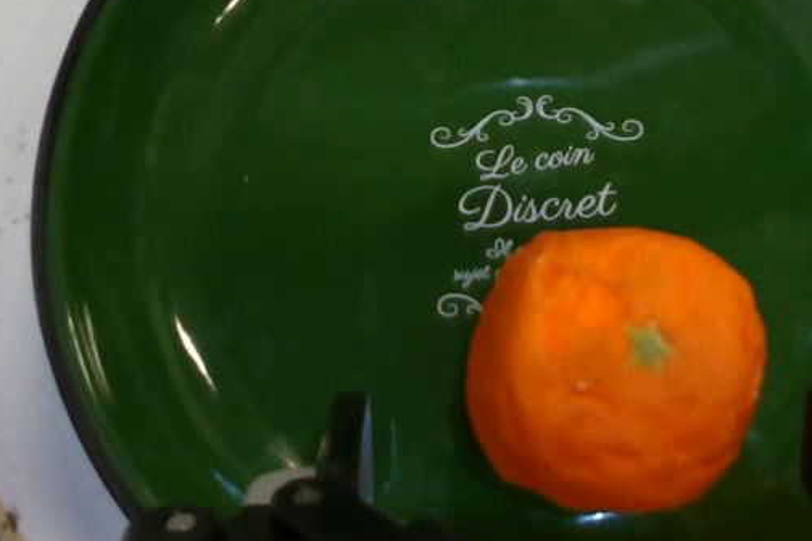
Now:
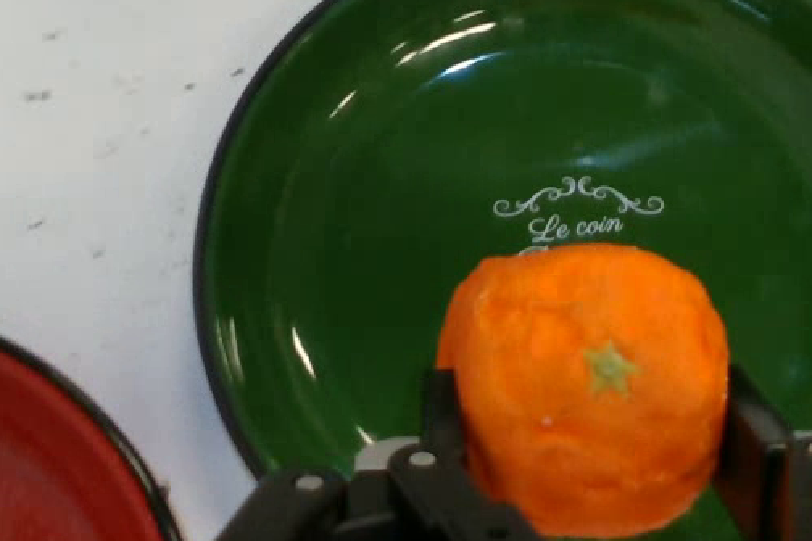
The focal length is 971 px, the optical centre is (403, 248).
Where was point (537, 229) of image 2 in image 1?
[486, 164]
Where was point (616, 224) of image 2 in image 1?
[585, 155]
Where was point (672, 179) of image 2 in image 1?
[654, 98]
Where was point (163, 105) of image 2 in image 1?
out of view
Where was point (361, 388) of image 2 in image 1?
[266, 377]
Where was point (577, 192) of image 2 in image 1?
[535, 115]
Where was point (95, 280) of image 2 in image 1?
out of view
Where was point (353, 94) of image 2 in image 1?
out of view
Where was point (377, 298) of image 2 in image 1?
[285, 259]
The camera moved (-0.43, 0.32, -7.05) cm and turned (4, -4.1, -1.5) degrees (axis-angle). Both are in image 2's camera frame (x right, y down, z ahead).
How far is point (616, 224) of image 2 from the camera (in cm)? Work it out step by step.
In image 1: (585, 155)
Lens distortion: small
Without the rotation = (585, 155) rotated by (-4, 4.1, 1.5) degrees = (659, 228)
Shift in x = 659 - 616 = 43 px
Pixels from centre = 659 - 403 = 256 px
Depth = (focal length × move right - pixels from centre × move ahead) / shift = (971 × (-0.43) - 256 × (-7.05)) / 43 = (-417.53 - (-1804.8)) / 43 = 1387.27 / 43 = 32.3 cm
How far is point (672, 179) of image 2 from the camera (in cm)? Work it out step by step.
In image 1: (654, 98)
Lens distortion: small
Without the rotation = (654, 98) rotated by (-4, 4.1, 1.5) degrees = (730, 172)
Shift in x = 730 - 672 = 58 px
Pixels from centre = 730 - 403 = 327 px
Depth = (focal length × move right - pixels from centre × move ahead) / shift = (971 × (-0.43) - 327 × (-7.05)) / 58 = (-417.53 - (-2305.35)) / 58 = 1887.82 / 58 = 32.5 cm
